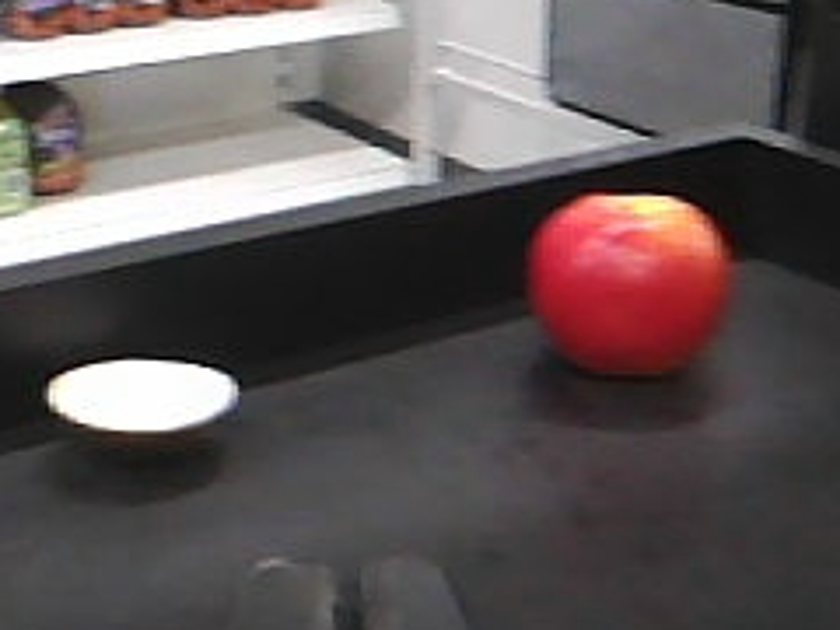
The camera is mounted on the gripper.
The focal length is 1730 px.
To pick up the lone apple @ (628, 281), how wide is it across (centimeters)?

9.6 cm

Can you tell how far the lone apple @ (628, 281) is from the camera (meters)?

0.827 m

